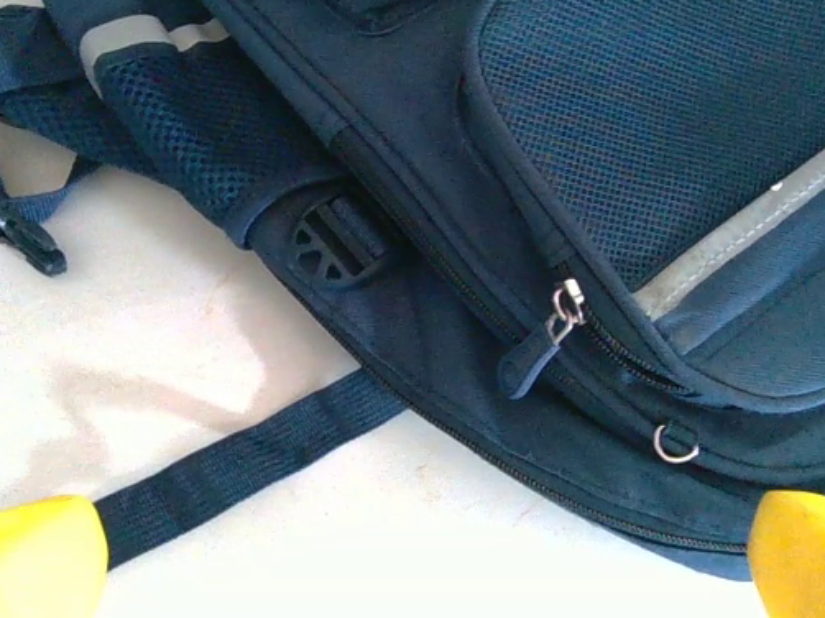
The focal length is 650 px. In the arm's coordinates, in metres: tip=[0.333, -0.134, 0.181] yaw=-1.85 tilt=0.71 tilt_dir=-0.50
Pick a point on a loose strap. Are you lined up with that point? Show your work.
Loose strap: pixel (234, 479)
Spot straight below the gripper: (349, 479)
Error right in the image ≈ -0.044 m
Error up in the image ≈ 0.001 m
Image right, in the arm's axes = (cos(yaw), sin(yaw)) = (cos(-1.85), sin(-1.85)) = (-0.276, -0.961)
Image up, in the arm's axes = (-sin(yaw), cos(yaw)) = (0.961, -0.276)
Move = error right × image right + error up × image up = -0.044 × (-0.276, -0.961) + 0.001 × (0.961, -0.276) = (0.013, 0.042) m
Goal = tip + move = (0.333, -0.134) + (0.013, 0.042) = (0.346, -0.092) m
Distance to move = √(0.013² + 0.042²) = 0.044 m
Lined up (within 0.02 m)? 0.044 ≥ 0.02, so no
